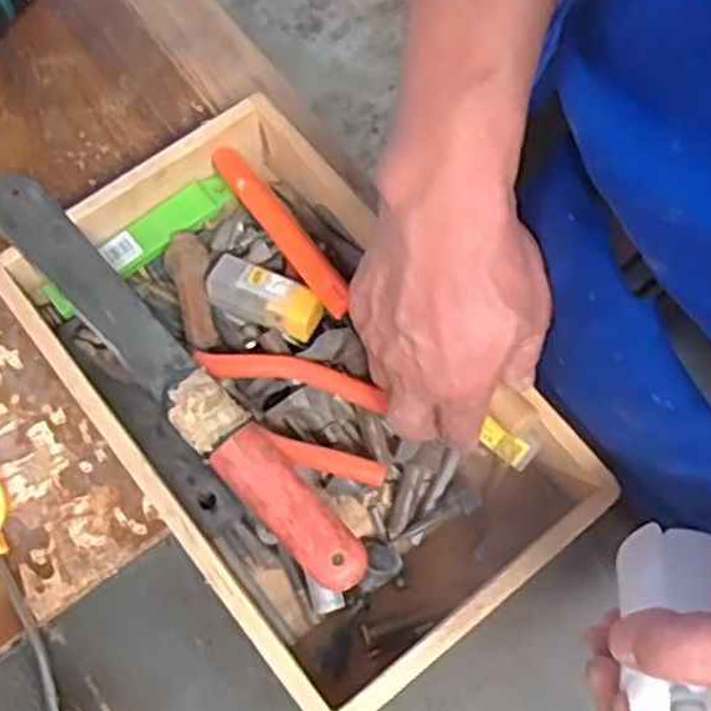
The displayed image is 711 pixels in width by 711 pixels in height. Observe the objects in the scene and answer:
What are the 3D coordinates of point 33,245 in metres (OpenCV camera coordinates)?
(-0.185, -0.063, 0.484)

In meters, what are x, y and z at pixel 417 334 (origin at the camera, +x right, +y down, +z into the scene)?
(0.029, -0.010, 0.389)

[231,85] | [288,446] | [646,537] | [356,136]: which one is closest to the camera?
[646,537]

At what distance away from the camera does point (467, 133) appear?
34.9cm

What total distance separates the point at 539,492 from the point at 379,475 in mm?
95

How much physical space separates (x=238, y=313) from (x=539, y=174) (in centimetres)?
21.9

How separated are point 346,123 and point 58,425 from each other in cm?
129.5

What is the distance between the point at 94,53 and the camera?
2.086ft

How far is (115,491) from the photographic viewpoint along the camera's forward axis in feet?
1.673

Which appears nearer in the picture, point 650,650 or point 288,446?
point 650,650

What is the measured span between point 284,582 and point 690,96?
0.329 m

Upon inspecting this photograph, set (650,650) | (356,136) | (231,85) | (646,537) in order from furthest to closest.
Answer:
(356,136)
(231,85)
(646,537)
(650,650)

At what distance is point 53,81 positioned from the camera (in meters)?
0.627

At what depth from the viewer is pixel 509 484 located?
0.491 meters

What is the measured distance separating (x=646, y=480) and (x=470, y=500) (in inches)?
3.93

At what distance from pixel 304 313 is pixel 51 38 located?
0.325 meters

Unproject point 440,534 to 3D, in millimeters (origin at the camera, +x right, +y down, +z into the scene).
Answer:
(49, 102, 483)

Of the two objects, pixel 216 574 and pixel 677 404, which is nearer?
pixel 677 404

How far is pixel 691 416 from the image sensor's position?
35.4 centimetres

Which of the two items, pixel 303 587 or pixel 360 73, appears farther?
pixel 360 73

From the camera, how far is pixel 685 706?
34.9 cm

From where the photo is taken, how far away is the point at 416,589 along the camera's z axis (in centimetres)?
47.2

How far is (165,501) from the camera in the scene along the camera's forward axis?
1.420 feet
